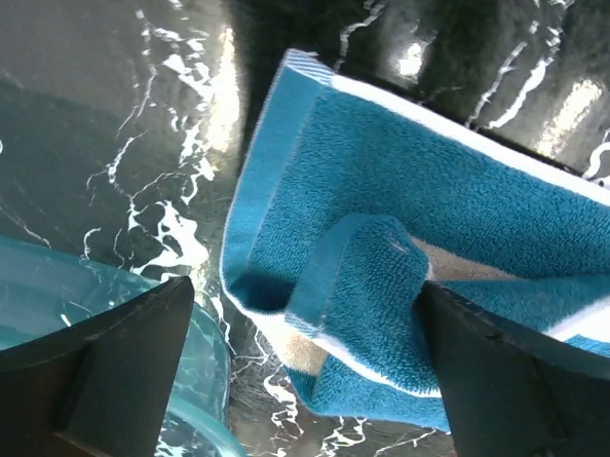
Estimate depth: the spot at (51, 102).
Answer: About 15.7 centimeters
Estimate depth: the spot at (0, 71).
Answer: About 15.2 centimeters
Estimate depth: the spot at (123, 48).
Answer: About 14.2 centimeters
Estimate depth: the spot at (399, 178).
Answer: About 15.8 centimeters
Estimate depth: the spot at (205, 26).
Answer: About 13.5 centimeters
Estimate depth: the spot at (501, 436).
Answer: About 8.4 centimeters
